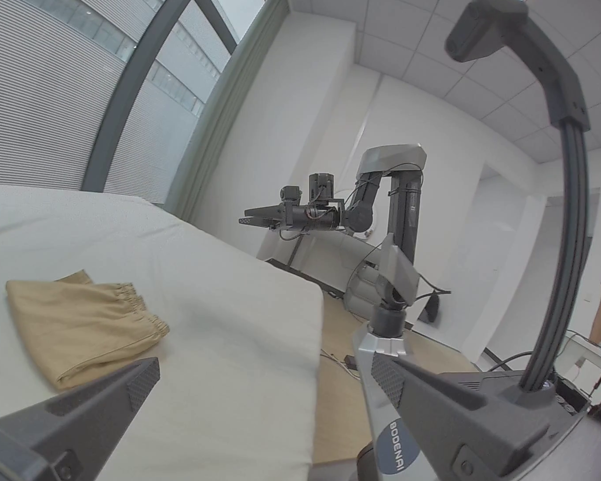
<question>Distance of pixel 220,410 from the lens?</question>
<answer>Close to 29.9 cm.</answer>
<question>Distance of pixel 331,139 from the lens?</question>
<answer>Close to 268.5 cm.</answer>
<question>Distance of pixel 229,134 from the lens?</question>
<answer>Close to 206.1 cm.</answer>
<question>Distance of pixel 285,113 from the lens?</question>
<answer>Close to 203.5 cm.</answer>
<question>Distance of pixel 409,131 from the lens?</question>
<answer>Close to 264.9 cm.</answer>
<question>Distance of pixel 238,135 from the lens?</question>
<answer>Close to 206.2 cm.</answer>
